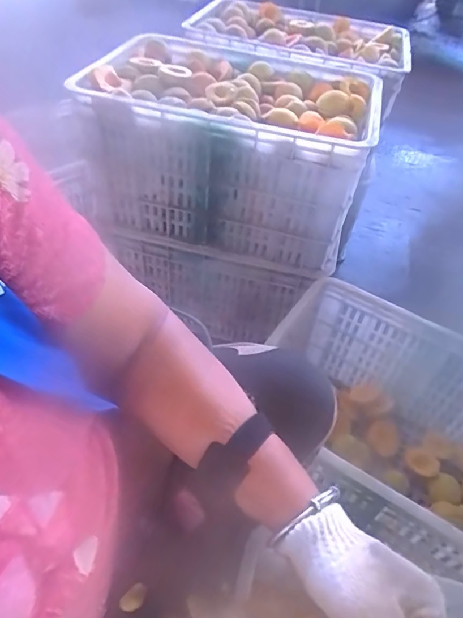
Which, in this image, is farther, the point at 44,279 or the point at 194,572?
the point at 194,572

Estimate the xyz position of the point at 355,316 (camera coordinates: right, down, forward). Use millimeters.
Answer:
(243, 14, 836)

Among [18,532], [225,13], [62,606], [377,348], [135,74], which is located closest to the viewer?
[18,532]

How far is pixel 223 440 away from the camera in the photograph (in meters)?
0.331

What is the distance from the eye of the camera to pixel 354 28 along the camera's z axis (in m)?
1.073

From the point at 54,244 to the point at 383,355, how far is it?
753 mm

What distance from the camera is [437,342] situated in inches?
30.57

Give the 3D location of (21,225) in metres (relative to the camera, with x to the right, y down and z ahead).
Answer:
(-0.112, -0.044, 0.226)

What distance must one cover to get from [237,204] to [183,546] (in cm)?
58.7

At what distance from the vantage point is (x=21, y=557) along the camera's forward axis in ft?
0.716

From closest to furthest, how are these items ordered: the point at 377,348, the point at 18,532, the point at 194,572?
the point at 18,532 → the point at 194,572 → the point at 377,348

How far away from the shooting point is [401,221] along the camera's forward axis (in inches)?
55.95

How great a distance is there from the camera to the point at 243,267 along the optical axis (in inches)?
33.66

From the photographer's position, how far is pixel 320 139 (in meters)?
0.644

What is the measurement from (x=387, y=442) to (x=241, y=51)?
0.855 m

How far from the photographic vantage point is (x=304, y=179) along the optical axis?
27.35 inches

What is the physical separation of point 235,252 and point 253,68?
0.367 meters

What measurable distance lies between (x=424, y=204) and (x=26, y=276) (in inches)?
58.55

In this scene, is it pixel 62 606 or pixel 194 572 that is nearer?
pixel 62 606

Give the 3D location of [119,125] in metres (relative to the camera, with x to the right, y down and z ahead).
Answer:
(-0.188, -0.307, 0.713)

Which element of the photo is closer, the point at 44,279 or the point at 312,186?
the point at 44,279

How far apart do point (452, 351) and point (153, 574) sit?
2.086ft

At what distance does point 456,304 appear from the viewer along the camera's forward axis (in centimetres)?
133.8
